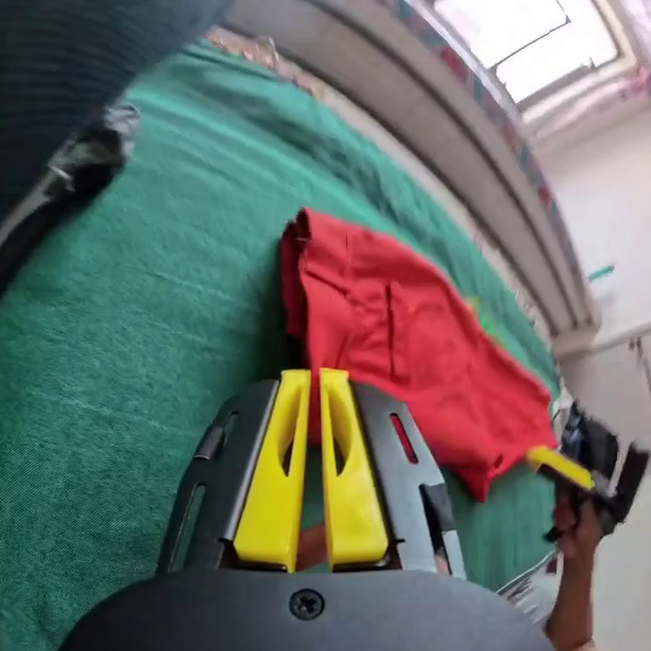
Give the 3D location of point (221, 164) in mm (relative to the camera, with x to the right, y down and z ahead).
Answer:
(-109, -178, 292)

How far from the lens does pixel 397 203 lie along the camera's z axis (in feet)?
1.716

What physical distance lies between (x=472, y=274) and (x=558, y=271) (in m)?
1.757

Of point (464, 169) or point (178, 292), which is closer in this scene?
point (178, 292)

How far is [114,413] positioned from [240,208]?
0.722 feet

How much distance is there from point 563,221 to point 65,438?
2.129 m

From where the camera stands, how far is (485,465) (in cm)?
30.5

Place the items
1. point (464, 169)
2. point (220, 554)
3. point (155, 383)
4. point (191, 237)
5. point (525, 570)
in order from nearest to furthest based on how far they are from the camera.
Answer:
1. point (220, 554)
2. point (155, 383)
3. point (191, 237)
4. point (525, 570)
5. point (464, 169)

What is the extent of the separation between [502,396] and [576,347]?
2616 mm

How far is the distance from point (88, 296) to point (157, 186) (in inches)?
4.91

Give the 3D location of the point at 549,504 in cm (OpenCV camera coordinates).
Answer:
(64.9, 47.1, 59.9)

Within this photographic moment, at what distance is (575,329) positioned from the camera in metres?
2.276

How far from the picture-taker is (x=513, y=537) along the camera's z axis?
0.404 meters

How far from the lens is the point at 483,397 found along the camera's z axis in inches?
17.78

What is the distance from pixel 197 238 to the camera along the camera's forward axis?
0.236 metres

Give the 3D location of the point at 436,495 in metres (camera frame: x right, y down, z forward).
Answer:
(0.031, 0.044, 0.068)

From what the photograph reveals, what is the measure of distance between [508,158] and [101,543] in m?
1.733

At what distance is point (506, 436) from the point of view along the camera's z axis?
1.588 ft

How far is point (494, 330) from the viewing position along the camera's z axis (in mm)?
653

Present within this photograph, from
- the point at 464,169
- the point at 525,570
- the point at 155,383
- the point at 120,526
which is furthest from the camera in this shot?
the point at 464,169

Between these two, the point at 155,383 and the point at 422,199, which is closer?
the point at 155,383

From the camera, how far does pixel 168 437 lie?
0.528 feet

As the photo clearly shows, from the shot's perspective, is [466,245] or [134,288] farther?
[466,245]
